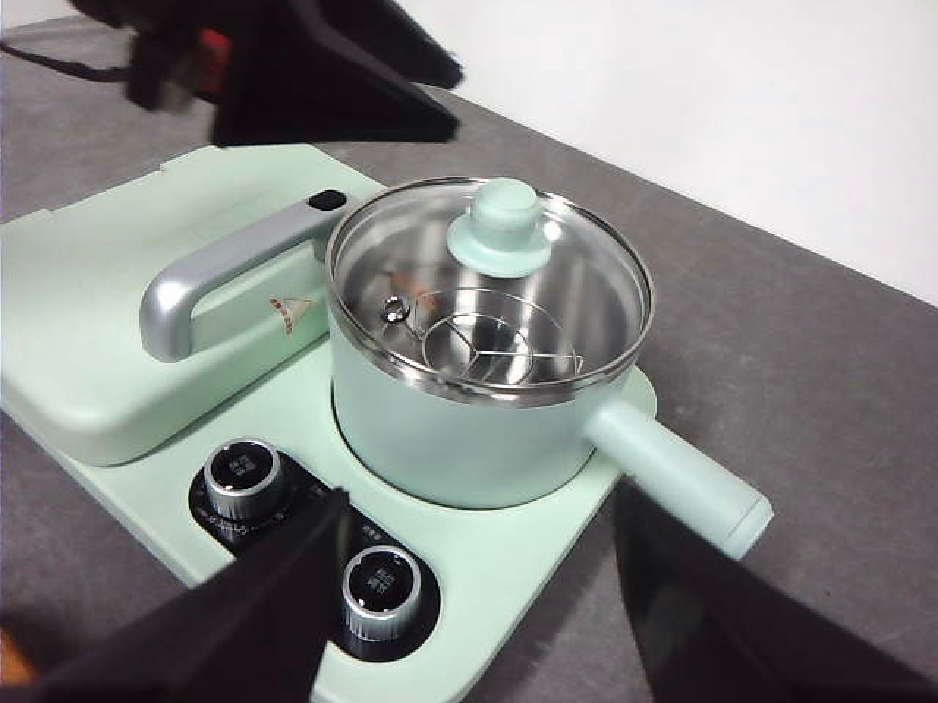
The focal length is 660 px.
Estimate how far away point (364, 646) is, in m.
0.271
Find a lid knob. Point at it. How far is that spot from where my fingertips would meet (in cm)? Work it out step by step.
Where the fingertips would meet: at (485, 507), depth ~ 12.3 cm
Lid knob: at (496, 240), depth ~ 29.1 cm
Ahead = object depth - fingertip depth = 29.1 - 12.3 = 16.8 cm
Right of the fingertips ~ 0.6 cm
Down from the fingertips ~ -7.7 cm
Distance = sqrt(ahead**2 + right**2 + down**2) = sqrt(16.8**2 + 0.6**2 + (-7.7)**2) = 18.5 cm
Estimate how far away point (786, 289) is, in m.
0.590
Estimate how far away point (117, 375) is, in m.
0.315
